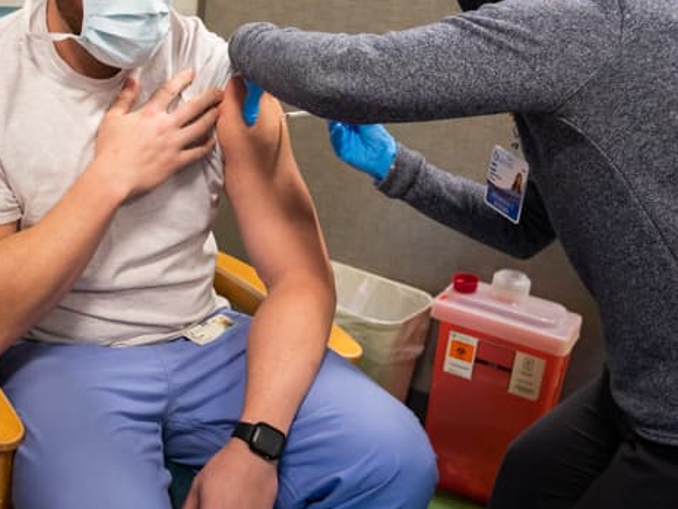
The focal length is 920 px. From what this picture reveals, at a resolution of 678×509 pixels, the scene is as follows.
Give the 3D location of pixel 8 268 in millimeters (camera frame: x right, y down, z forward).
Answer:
(-453, 20, 1227)

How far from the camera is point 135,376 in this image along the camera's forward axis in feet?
4.54

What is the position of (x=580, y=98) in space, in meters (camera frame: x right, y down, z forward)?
(0.30, -0.19, 1.16)

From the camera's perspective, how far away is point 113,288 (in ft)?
4.69

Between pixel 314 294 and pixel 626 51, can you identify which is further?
pixel 314 294

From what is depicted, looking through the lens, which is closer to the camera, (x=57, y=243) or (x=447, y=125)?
(x=57, y=243)

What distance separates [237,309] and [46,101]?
1.79 ft

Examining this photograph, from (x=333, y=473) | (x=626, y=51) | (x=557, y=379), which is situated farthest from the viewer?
(x=557, y=379)

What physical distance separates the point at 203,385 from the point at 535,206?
640 mm

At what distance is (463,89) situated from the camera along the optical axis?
1.14m

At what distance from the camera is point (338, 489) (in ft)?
4.46

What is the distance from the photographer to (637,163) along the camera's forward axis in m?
1.17

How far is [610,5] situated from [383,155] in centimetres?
55

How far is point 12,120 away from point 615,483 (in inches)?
39.5

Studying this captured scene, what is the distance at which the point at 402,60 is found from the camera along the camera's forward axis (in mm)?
1150

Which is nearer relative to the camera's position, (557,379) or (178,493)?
(178,493)

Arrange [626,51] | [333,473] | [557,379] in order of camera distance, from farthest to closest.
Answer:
[557,379] → [333,473] → [626,51]

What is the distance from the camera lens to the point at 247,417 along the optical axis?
1371mm

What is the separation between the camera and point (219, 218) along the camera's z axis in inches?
105

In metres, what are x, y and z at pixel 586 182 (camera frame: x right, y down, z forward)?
(0.32, -0.09, 1.21)

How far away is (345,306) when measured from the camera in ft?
8.16

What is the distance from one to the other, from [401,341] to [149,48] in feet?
3.80

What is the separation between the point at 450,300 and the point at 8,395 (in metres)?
1.15
